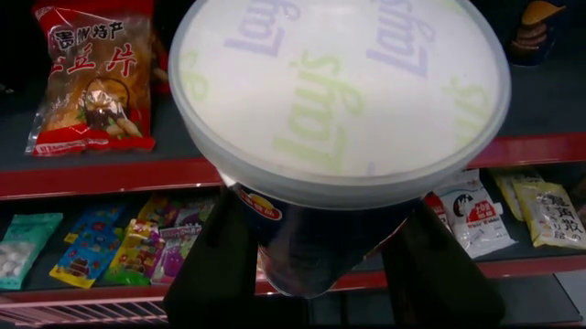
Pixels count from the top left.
Who's farther from the camera here, the spot at pixel (182, 175) or the spot at pixel (489, 234)?
the spot at pixel (489, 234)

How far does the spot at pixel (203, 165) lie from the point of view of this shot in millimeters? A rough figure will do.
395 mm

What's farther from the viewpoint: the spot at pixel (128, 91) or the spot at pixel (366, 313)?
the spot at pixel (366, 313)

I'd like the distance from the camera to the spot at pixel (90, 299). Use millimeters. A rough figure will do.
725 mm

